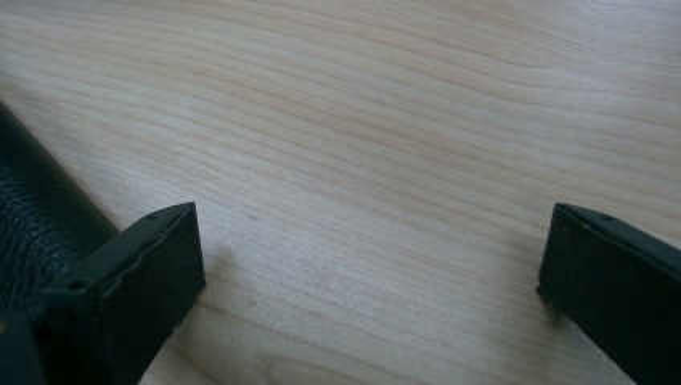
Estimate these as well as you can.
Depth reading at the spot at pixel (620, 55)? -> 0.132 meters
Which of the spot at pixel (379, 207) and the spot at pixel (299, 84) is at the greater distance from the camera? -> the spot at pixel (299, 84)
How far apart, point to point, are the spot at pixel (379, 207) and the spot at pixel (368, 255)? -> 0.015 meters
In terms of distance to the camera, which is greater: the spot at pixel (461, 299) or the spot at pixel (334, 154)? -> the spot at pixel (334, 154)
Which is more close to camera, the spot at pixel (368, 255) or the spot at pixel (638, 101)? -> the spot at pixel (368, 255)
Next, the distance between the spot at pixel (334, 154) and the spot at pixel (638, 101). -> 0.109 meters
